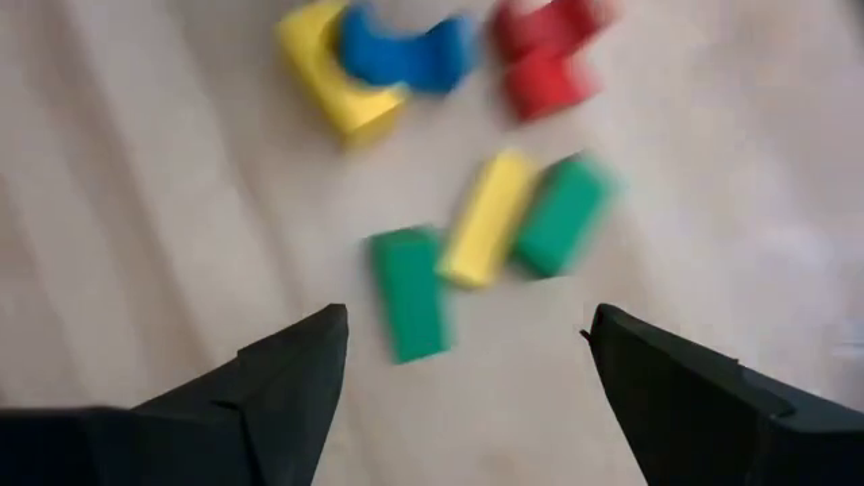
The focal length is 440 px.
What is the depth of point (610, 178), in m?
0.258
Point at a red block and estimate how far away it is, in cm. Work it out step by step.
Pixel: (550, 85)
Endpoints: (533, 50), (561, 109)
Apparent size = sqrt((561 - 533)**2 + (109 - 50)**2) = 65 px
Real size ~ 3.5 cm
Depth = focal length * real size / apparent size = 440 * 3.5 / 65 = 23.7 cm
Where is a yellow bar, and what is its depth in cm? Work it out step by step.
Pixel: (481, 240)
Endpoints: (460, 284), (522, 155)
Apparent size = sqrt((522 - 460)**2 + (284 - 155)**2) = 143 px
Real size ~ 7.5 cm
Depth = focal length * real size / apparent size = 440 * 7.5 / 143 = 23.1 cm
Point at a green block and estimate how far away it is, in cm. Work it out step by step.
Pixel: (407, 247)
Endpoints: (400, 229), (427, 355)
Apparent size = sqrt((427 - 400)**2 + (355 - 229)**2) = 129 px
Real size ~ 6.1 cm
Depth = focal length * real size / apparent size = 440 * 6.1 / 129 = 20.8 cm
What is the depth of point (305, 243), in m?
0.204
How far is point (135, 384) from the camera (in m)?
0.177
